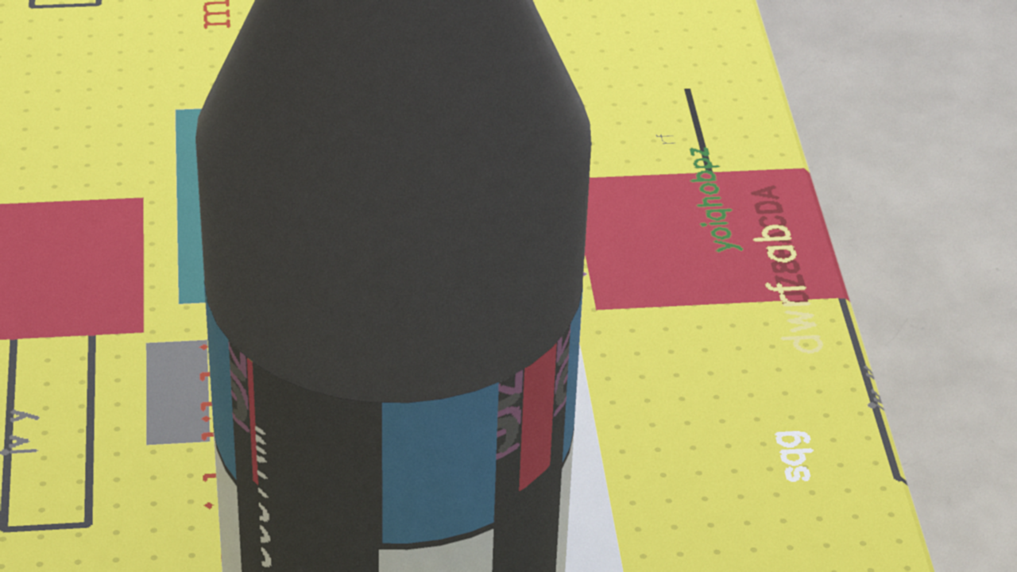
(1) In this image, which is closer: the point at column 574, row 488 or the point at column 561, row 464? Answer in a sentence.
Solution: The point at column 561, row 464 is nearer.
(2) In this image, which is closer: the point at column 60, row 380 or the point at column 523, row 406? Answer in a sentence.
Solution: The point at column 523, row 406 is nearer.
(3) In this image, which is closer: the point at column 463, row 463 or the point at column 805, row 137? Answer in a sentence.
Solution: The point at column 463, row 463 is nearer.
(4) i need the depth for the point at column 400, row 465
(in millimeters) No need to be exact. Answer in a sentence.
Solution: I'd estimate 504 millimetres.
